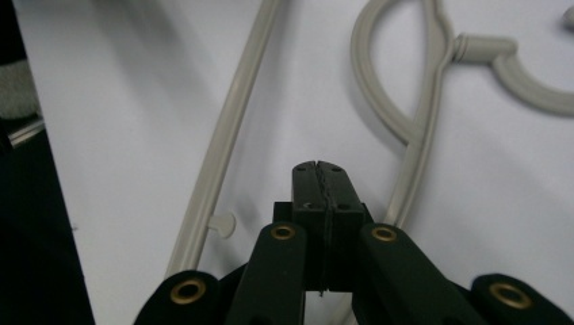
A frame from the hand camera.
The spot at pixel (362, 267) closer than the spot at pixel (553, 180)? Yes
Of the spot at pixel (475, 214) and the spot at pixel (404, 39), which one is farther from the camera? The spot at pixel (404, 39)
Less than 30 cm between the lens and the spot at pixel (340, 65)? Yes
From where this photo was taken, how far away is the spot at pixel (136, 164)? Approximately 16.4 cm
